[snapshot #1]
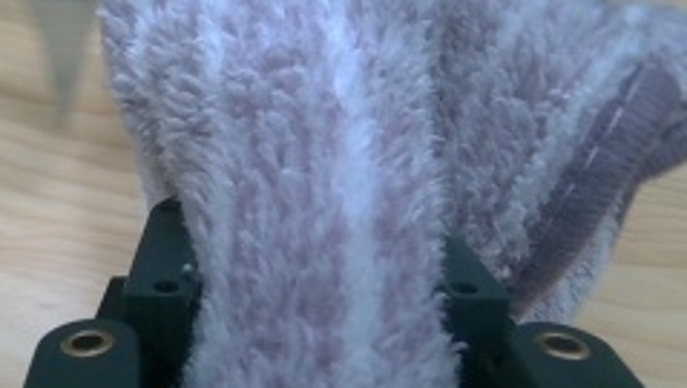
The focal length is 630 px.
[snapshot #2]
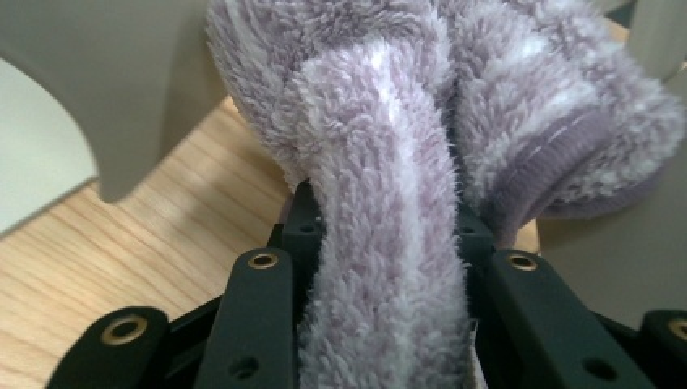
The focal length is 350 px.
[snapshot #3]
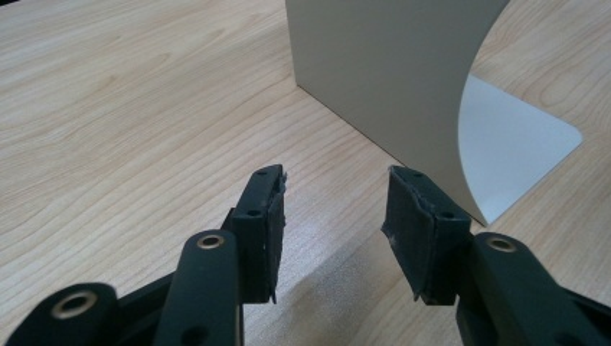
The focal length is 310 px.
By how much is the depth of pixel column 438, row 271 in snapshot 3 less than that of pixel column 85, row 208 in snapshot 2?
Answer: 1.4 inches
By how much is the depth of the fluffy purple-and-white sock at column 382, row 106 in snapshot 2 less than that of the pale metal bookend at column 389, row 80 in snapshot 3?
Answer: 1.5 inches
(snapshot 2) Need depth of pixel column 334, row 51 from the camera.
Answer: 3.4 inches
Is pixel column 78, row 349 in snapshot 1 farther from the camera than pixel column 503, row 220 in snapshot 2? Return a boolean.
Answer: false
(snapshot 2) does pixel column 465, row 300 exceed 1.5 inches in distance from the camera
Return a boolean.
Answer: true
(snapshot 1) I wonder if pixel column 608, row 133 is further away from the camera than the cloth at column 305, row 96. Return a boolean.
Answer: true
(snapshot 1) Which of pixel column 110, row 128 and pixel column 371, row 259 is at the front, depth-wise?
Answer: pixel column 371, row 259
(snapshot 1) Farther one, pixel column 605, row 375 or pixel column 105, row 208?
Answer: pixel column 105, row 208
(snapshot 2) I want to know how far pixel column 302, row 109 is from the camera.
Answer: 3.4 inches
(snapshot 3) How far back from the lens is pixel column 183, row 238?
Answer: 5.4 inches
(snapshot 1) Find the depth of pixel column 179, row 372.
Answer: 2.9 inches
